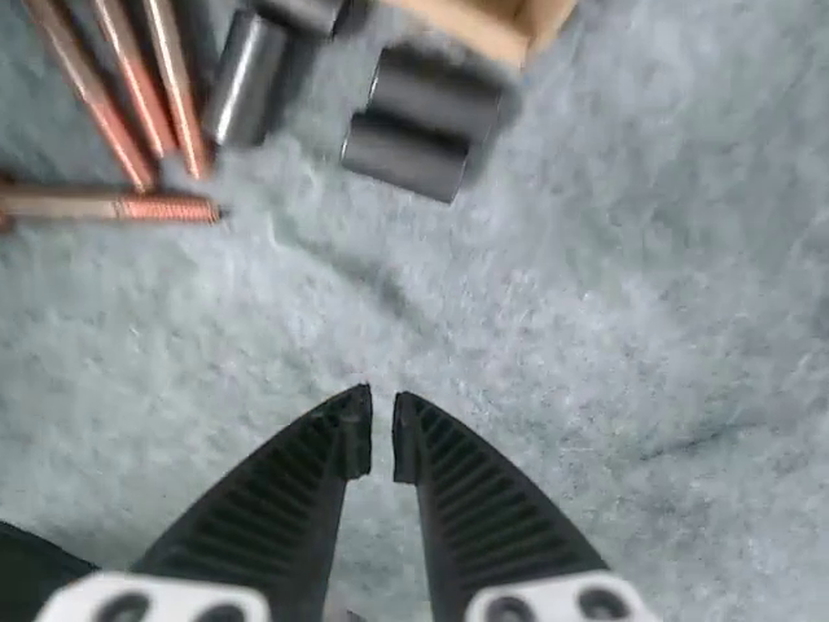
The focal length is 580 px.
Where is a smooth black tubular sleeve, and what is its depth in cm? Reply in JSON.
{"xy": [237, 110], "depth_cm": 15.6}
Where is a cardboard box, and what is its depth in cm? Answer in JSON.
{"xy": [505, 29], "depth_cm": 12.1}
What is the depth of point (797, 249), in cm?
18.4
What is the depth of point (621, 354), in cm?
19.9
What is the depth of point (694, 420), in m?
0.209
